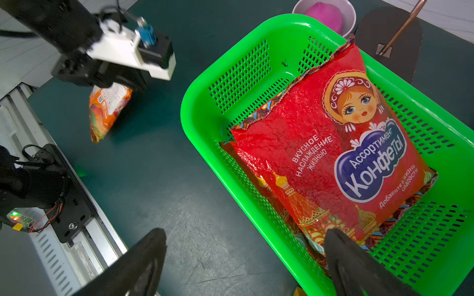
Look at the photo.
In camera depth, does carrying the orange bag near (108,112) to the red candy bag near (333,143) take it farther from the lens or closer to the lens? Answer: Closer
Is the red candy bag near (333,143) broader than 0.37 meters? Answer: No
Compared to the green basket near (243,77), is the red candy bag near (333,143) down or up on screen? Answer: Down
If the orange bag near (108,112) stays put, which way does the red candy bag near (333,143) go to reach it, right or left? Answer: Left
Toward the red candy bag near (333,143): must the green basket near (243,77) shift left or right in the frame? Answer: Right
